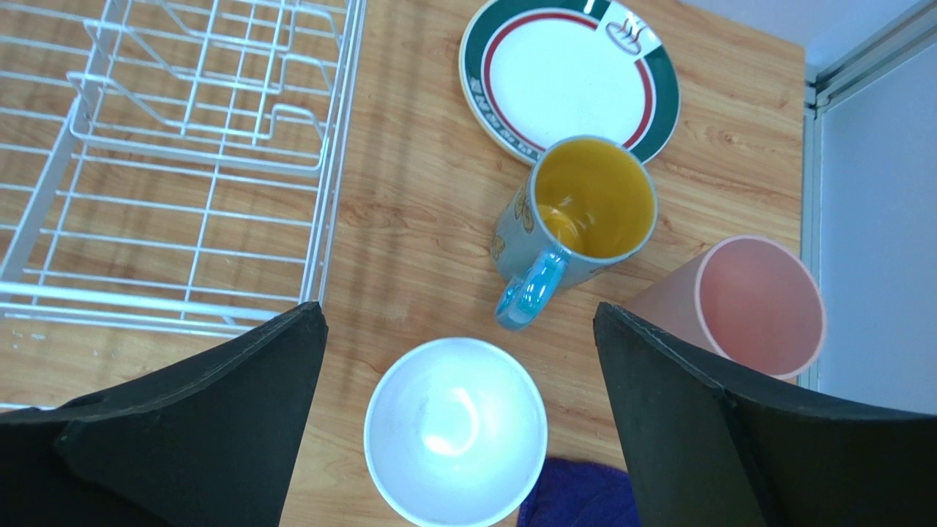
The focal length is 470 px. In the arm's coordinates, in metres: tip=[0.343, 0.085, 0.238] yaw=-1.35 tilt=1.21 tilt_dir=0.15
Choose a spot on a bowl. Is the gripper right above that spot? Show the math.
Bowl: at (457, 414)
Spot straight below the gripper: (414, 371)
Error right in the image ≈ 0.035 m
Error up in the image ≈ -0.027 m
Image right, in the arm's axes = (cos(yaw), sin(yaw)) = (cos(-1.35), sin(-1.35)) = (0.219, -0.976)
Image up, in the arm's axes = (-sin(yaw), cos(yaw)) = (0.976, 0.219)
Move = error right × image right + error up × image up = 0.035 × (0.219, -0.976) + (-0.027) × (0.976, 0.219) = (-0.019, -0.040) m
Target = tip + move = (0.343, 0.085) + (-0.019, -0.040) = (0.324, 0.045) m
Distance to move = √((-0.019)² + (-0.040)²) = 0.044 m
Lined up (within 0.02 m)? 0.044 ≥ 0.02, so no
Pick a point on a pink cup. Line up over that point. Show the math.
Pink cup: at (736, 302)
Spot straight below the gripper: (414, 371)
Error right in the image ≈ 0.230 m
Error up in the image ≈ 0.050 m
Image right, in the arm's axes = (cos(yaw), sin(yaw)) = (cos(-1.35), sin(-1.35)) = (0.219, -0.976)
Image up, in the arm's axes = (-sin(yaw), cos(yaw)) = (0.976, 0.219)
Move = error right × image right + error up × image up = 0.230 × (0.219, -0.976) + 0.050 × (0.976, 0.219) = (0.099, -0.214) m
Target = tip + move = (0.343, 0.085) + (0.099, -0.214) = (0.442, -0.129) m
Distance to move = √(0.099² + (-0.214)²) = 0.236 m
Already lined up (within 0.02 m)? 0.236 ≥ 0.02, so no
